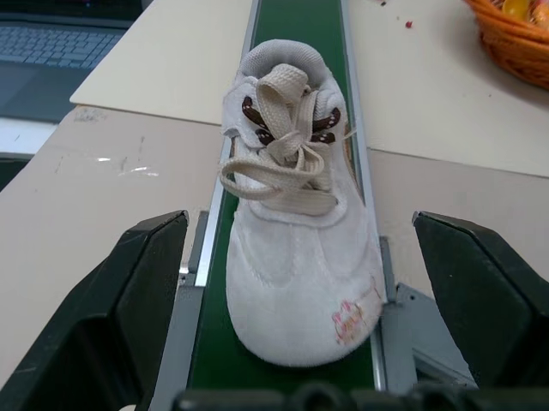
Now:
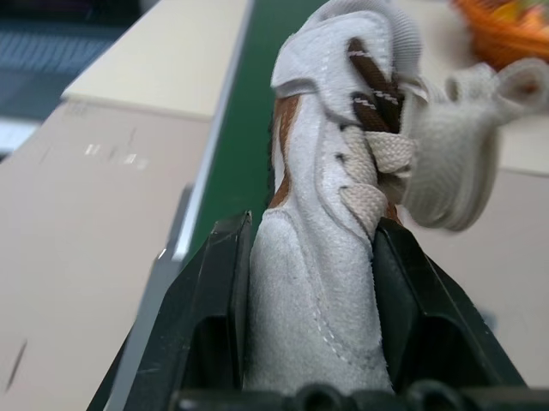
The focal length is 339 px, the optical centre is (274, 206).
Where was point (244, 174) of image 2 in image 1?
hidden
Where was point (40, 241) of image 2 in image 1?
[62, 255]
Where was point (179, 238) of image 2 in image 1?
[201, 263]
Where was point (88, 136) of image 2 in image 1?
[99, 144]
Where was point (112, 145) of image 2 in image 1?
[124, 153]
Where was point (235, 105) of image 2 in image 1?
hidden
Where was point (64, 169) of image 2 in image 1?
[79, 179]
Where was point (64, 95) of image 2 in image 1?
[72, 100]
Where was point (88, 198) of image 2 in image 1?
[104, 209]
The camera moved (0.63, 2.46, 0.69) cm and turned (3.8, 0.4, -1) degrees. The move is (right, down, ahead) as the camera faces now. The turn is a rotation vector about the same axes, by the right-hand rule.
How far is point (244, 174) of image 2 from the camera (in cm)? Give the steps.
Match in image 1: hidden, so can't triangulate
Estimated depth ≈ 18.8 cm
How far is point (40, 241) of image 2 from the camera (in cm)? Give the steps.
Match in image 1: (62, 255)
Lens distortion: small
With the camera's turn undone = (62, 255) rotated by (-3.8, -0.4, 1) degrees = (55, 275)
Parallax in y = 275 - 241 = 34 px
Pixels from centre = 275 - 206 = 69 px
Depth = (focal length * move down - pixels from centre * move ahead) / parallax = (339 * 2.46 - 69 * 0.69) / 34 = (833.94 - 47.61) / 34 = 786.33 / 34 = 23.1 cm
